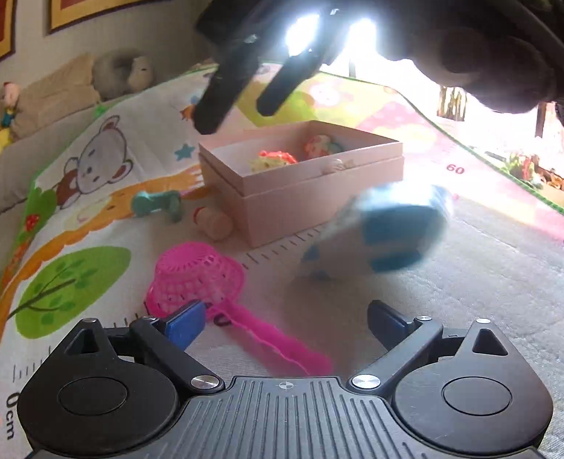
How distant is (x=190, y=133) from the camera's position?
551mm

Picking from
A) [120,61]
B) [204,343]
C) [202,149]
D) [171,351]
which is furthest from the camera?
[120,61]

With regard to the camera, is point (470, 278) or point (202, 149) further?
point (202, 149)

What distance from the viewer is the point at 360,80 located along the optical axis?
0.601 m

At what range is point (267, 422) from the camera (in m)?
0.046

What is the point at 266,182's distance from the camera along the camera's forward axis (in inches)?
8.92

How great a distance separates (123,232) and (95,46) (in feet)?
4.279

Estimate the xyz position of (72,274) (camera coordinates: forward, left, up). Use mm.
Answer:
(230, 228, -47)

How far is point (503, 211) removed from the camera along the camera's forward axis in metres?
0.260

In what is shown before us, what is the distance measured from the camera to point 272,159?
1.123ft

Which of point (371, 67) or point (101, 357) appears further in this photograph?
point (371, 67)

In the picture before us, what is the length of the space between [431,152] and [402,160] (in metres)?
0.191

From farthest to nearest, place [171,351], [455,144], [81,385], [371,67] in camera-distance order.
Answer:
[371,67], [455,144], [171,351], [81,385]

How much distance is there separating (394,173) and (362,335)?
202mm

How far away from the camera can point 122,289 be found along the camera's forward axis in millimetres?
209

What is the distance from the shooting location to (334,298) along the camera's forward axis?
18.8 cm

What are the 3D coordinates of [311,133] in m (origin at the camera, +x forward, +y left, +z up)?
(0.430, -0.048, 0.159)

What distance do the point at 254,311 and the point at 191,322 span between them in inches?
2.87

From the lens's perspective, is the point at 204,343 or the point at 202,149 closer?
the point at 204,343

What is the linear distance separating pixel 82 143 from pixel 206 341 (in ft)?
2.340

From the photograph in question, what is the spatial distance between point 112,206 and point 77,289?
207 mm

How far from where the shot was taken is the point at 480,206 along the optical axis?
27.8 cm

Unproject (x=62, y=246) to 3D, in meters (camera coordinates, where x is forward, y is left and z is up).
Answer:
(0.281, 0.296, -0.021)
